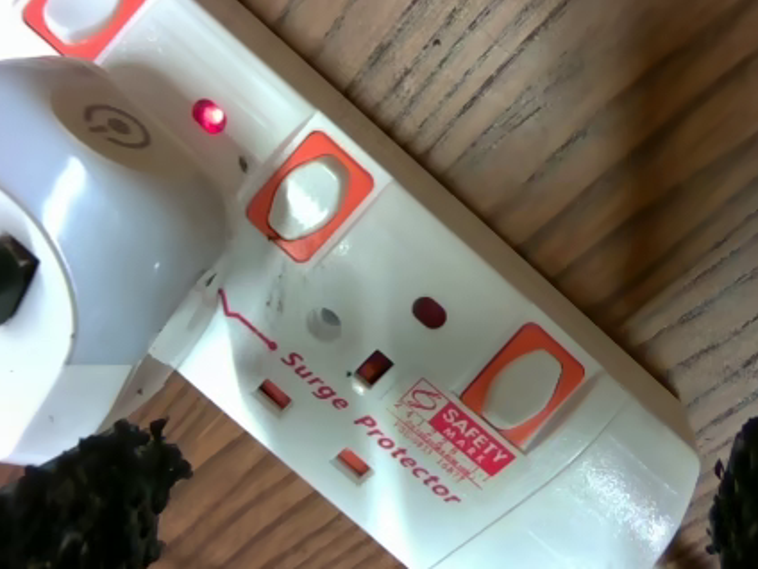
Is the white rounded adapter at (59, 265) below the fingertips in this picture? No.
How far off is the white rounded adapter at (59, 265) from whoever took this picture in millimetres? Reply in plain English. Approximately 79 mm.
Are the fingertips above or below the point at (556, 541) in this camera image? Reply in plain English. The fingertips appear above the point at (556, 541) in the camera image.
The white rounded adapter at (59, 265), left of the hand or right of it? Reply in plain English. I'm going with left.
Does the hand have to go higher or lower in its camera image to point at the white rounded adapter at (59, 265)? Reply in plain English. Up, in the camera frame.
